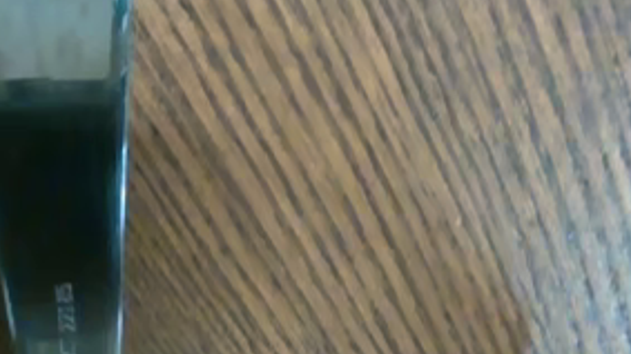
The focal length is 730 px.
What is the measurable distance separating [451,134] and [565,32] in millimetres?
17

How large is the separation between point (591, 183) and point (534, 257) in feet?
0.038

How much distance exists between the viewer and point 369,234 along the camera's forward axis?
0.303 ft

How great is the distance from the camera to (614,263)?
0.332 feet

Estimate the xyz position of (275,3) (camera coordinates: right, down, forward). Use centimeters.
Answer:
(-0.5, -1.9, 7.8)

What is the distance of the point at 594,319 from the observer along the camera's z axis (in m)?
0.105

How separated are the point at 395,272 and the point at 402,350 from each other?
1.3 cm

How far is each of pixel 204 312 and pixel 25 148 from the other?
32 mm

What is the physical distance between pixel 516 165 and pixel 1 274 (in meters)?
0.064

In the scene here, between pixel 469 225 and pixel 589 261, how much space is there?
0.058ft

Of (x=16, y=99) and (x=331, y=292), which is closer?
(x=16, y=99)

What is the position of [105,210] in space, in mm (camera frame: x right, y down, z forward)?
(-25, 4, 82)

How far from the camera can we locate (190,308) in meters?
0.092

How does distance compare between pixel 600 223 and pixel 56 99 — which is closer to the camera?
pixel 56 99

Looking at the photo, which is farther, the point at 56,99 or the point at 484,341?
the point at 484,341

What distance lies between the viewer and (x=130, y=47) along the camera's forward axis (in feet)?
0.250

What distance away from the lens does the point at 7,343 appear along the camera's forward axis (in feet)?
0.294

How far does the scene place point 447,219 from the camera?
0.094 metres

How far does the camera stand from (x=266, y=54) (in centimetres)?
8.0

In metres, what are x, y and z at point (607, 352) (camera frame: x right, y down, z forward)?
(0.040, 0.024, 0.108)

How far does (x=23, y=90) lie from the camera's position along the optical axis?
0.075m
